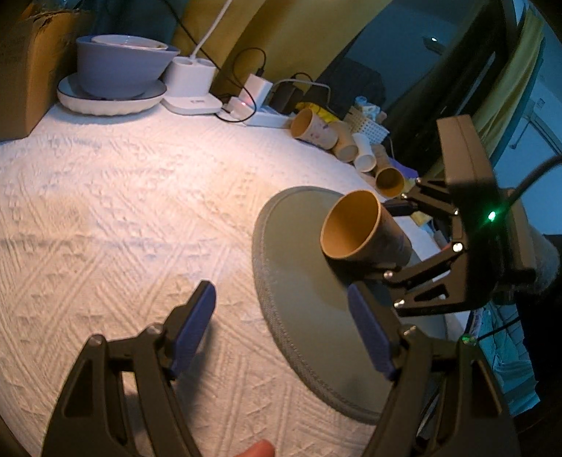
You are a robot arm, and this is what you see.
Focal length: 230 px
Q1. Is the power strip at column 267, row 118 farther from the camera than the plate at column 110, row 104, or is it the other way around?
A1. power strip

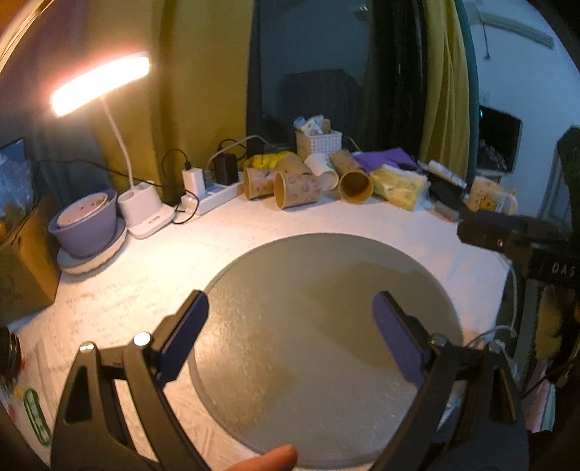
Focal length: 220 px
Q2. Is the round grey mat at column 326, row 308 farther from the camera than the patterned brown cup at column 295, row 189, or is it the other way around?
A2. patterned brown cup

